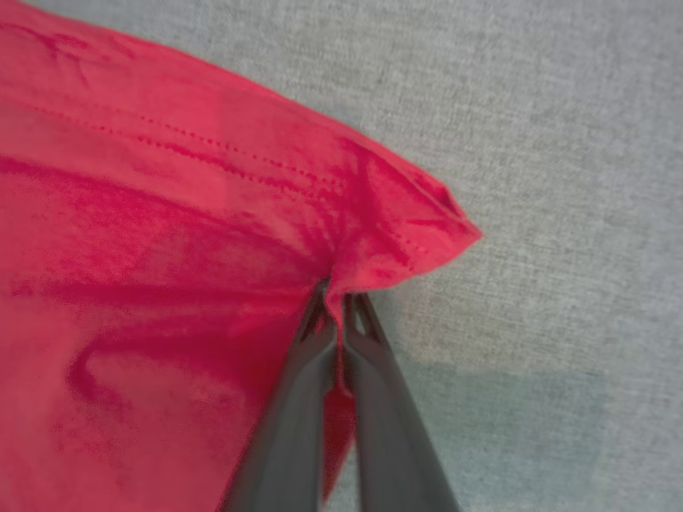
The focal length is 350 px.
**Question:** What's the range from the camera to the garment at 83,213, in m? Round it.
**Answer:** 0.09 metres.

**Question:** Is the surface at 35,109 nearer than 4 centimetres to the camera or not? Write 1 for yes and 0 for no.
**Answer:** 0

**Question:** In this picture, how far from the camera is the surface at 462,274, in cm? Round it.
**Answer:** 9 centimetres.

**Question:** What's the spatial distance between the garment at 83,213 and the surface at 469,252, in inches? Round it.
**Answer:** 4 inches.

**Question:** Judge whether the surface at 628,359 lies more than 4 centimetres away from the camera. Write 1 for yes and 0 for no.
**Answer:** 1

